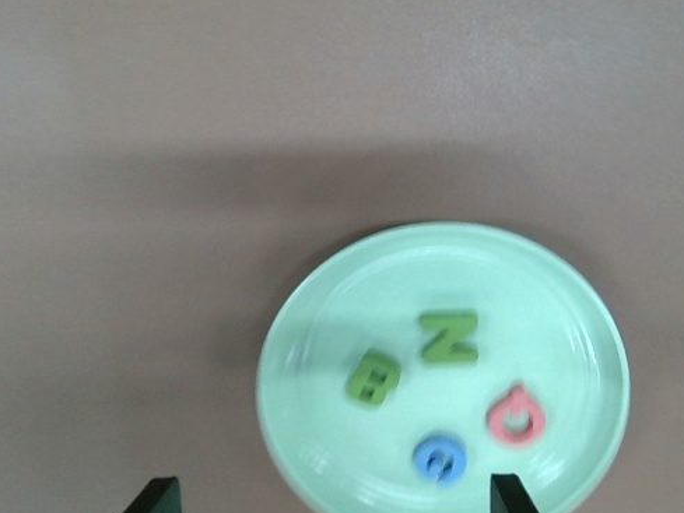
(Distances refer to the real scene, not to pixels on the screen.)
A straight line from the spot at pixel [396, 389] to the spot at pixel [175, 291] would be 13.9 cm long.
A straight line from the spot at pixel [354, 76] to the spot at pixel [290, 345] would be 14.6 cm long.
A straight line from the spot at pixel [34, 505] to the spot at pixel [41, 417] would be 7.1 cm long.
Of the spot at pixel [34, 505] and the spot at pixel [432, 171], the camera is closer to the spot at pixel [432, 171].
The spot at pixel [354, 76] lies at roughly 27.5 cm from the camera.
The z-distance from the camera to the spot at pixel [175, 291] is 31.5 cm.
From where the picture was taken, the spot at pixel [396, 389] is about 31.0 cm away.
The spot at pixel [290, 345] has a depth from the camera of 30.1 cm.
